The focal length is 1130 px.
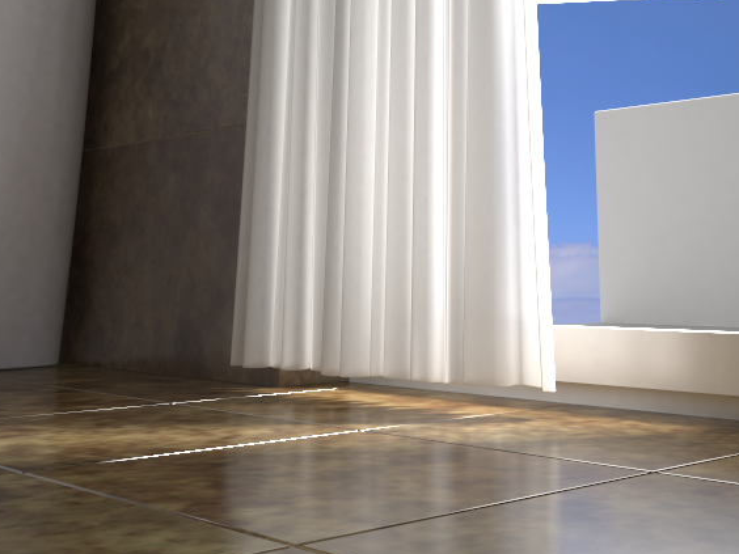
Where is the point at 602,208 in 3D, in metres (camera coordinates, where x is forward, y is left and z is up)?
(4.34, -0.89, 0.25)

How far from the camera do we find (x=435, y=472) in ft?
2.94

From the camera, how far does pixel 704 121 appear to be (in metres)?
3.98

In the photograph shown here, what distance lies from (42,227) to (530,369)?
95 centimetres

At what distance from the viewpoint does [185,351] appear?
174 centimetres

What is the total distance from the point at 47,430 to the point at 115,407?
189 mm

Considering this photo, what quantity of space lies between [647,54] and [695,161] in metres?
11.8

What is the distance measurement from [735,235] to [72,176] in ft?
8.72

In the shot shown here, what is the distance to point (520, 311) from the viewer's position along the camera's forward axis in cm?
124

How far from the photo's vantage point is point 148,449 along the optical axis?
102 centimetres

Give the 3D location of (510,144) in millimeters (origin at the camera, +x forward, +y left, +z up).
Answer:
(1231, -153, 142)

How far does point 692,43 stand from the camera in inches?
592

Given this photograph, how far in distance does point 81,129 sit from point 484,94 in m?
0.94

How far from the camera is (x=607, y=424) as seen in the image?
116 cm

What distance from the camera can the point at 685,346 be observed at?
1.21 meters

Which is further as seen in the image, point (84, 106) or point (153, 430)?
point (84, 106)

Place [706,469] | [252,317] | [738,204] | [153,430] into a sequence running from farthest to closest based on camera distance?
[738,204]
[252,317]
[153,430]
[706,469]

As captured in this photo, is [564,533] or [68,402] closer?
[564,533]

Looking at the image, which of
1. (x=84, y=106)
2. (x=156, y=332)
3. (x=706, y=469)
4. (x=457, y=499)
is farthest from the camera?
(x=84, y=106)

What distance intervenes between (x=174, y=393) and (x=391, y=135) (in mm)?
436

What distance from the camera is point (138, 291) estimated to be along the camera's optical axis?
6.06 ft

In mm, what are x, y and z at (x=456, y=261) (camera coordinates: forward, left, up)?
(1255, -95, 18)

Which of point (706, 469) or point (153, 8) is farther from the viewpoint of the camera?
point (153, 8)
